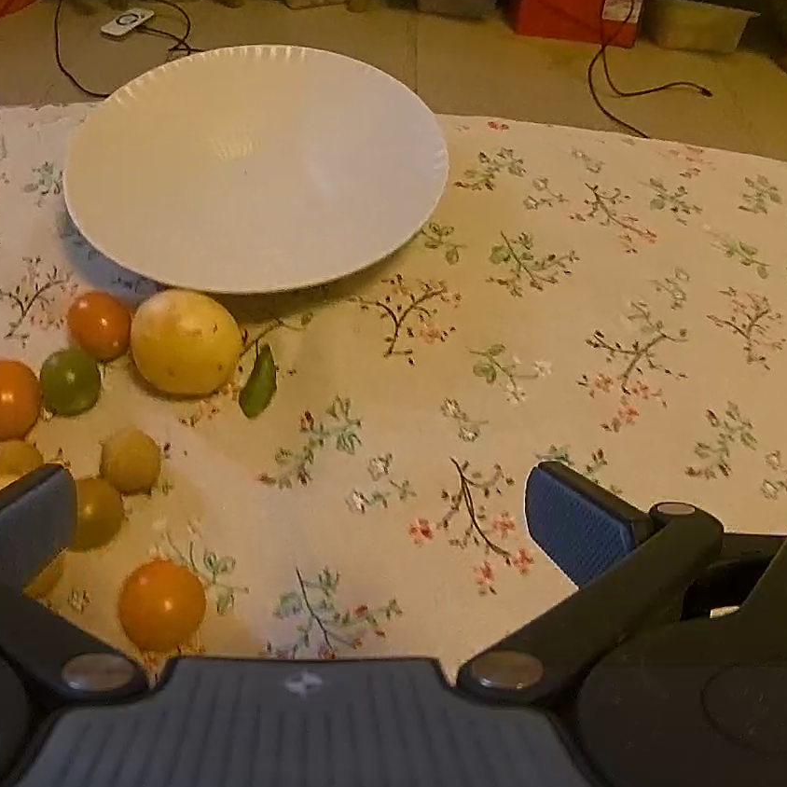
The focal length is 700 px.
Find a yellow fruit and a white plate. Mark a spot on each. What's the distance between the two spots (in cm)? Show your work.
Yellow fruit: at (185, 337), depth ≈ 29.8 cm
White plate: at (247, 169), depth ≈ 41.0 cm
Difference in the image plane ≈ 9.8 cm
Depth difference = 41.0 - 29.8 = 11.2 cm
Total distance = sqrt(difference in the image plane^2 + depth difference^2) = sqrt(9.8^2 + 11.2^2) = 14.9 cm
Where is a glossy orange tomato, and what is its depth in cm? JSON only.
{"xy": [164, 602], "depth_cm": 23.9}
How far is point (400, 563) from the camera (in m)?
0.266
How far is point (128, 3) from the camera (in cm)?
118.7
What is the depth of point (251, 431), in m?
0.314
